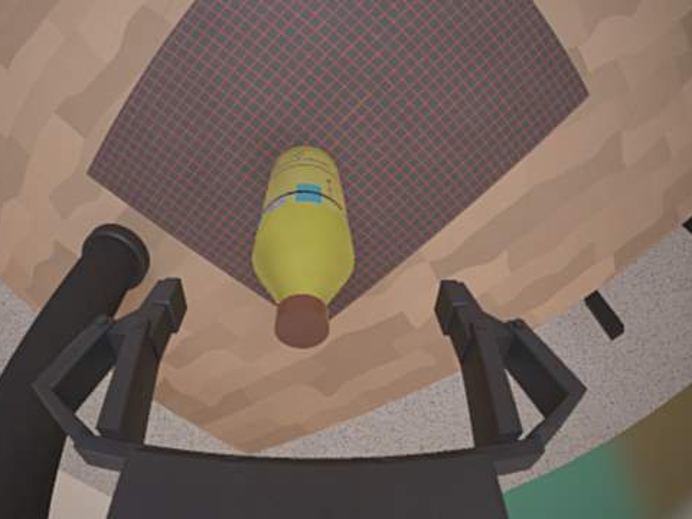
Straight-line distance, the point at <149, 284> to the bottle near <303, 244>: 315 mm.
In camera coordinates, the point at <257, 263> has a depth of 239 mm.
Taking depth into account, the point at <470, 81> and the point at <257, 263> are 272 mm apart.
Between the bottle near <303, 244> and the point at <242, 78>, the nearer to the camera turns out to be the bottle near <303, 244>.
